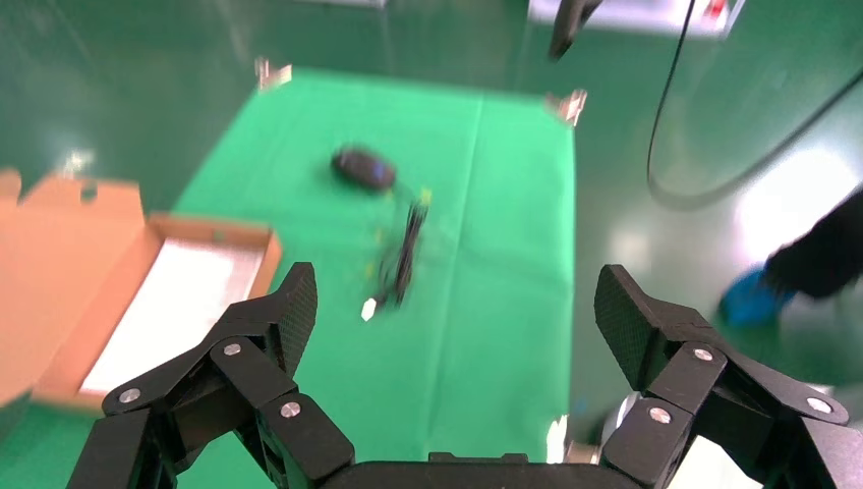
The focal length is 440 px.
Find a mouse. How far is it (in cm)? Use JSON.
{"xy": [363, 168], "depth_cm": 66.3}
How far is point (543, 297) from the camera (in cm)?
56.8
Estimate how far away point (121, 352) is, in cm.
50.7
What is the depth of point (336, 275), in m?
0.582
